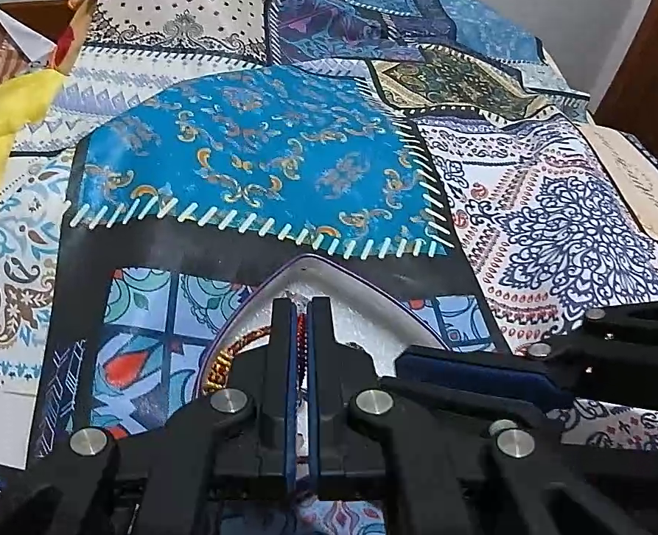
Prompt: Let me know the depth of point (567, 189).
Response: 286 millimetres.

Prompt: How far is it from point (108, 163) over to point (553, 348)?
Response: 222 millimetres.

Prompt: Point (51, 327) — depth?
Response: 184 millimetres.

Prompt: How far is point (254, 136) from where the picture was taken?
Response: 280 millimetres.

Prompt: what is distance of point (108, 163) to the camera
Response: 216 millimetres.

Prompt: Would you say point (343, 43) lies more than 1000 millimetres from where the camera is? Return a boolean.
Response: False

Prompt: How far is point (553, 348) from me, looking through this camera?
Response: 129 millimetres.

